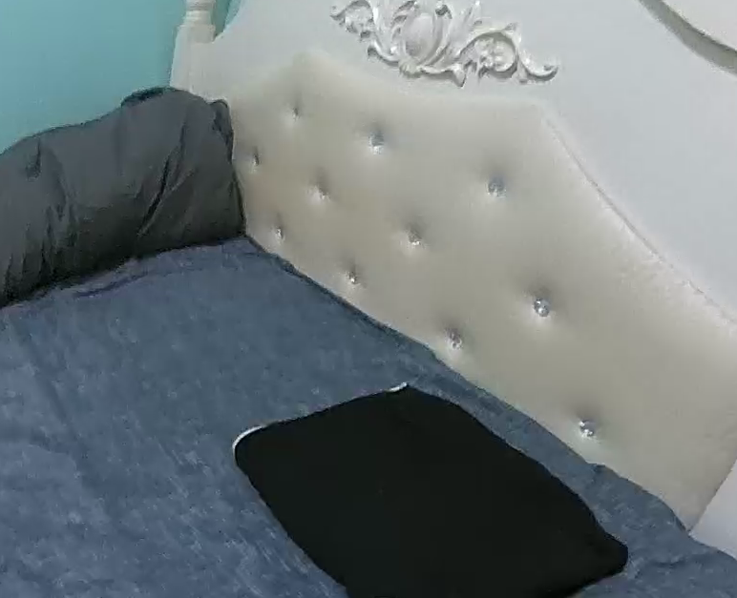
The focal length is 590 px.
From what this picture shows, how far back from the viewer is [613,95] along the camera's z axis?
497 mm

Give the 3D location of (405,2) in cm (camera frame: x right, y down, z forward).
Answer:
(2.1, -37.2, 66.6)

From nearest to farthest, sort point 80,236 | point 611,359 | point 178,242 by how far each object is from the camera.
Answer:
point 611,359
point 80,236
point 178,242

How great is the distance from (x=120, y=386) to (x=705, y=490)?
65.8 centimetres

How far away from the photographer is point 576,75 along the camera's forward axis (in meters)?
0.523

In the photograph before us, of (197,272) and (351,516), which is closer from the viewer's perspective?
(351,516)

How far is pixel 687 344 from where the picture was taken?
1.531 ft

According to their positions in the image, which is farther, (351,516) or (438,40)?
(438,40)

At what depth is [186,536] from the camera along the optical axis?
47.5 cm

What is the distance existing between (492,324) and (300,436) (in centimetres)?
24.4

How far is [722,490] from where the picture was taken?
0.469 meters

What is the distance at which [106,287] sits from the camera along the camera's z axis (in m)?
0.848

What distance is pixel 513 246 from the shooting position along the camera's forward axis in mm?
600

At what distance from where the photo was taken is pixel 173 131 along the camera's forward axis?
0.877 meters

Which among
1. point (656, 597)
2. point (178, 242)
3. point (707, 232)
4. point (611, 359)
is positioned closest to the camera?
point (656, 597)

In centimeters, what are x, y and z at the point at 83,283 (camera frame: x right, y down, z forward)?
(-45.1, -5.1, 85.4)

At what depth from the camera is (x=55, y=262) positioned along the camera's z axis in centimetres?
81.5

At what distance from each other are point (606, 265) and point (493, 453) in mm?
207

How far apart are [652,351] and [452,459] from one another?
211 millimetres

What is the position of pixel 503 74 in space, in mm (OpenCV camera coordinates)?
(126, -244, 585)

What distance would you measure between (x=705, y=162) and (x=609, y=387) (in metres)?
0.241

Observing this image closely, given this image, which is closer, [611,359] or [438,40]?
[611,359]

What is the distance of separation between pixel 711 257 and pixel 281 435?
0.427 m
